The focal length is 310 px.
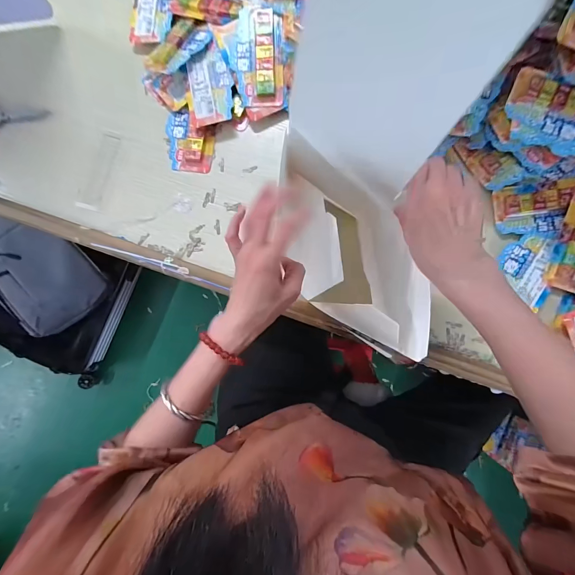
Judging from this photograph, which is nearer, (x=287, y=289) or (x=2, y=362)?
(x=287, y=289)

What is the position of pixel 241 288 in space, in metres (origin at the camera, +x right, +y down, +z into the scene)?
(-0.047, 0.002, 0.314)

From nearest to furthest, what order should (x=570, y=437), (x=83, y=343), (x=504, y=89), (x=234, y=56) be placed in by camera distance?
(x=570, y=437) < (x=504, y=89) < (x=234, y=56) < (x=83, y=343)

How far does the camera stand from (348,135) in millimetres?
359

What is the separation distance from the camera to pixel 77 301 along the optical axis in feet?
3.412

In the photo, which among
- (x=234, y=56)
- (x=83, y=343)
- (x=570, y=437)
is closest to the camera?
(x=570, y=437)

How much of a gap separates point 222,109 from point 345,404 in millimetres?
477

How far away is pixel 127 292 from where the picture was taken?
41.74 inches

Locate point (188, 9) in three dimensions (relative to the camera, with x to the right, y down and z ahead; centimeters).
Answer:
(-15.0, -42.0, 49.2)

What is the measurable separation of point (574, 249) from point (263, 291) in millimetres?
426

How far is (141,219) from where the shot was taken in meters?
0.486

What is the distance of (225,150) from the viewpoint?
489 mm

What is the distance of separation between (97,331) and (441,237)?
3.553 ft

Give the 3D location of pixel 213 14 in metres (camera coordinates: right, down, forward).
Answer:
(-0.114, -0.414, 0.493)

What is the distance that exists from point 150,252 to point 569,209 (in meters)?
0.602

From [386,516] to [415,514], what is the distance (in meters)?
0.023

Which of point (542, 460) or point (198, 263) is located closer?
point (542, 460)

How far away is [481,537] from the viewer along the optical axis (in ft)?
0.734

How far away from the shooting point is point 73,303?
1033 mm

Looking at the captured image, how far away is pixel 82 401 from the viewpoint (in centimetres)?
111.8

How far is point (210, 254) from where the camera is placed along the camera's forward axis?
46.9 centimetres

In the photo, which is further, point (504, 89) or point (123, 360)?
point (123, 360)

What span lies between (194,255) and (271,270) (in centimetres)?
21.5
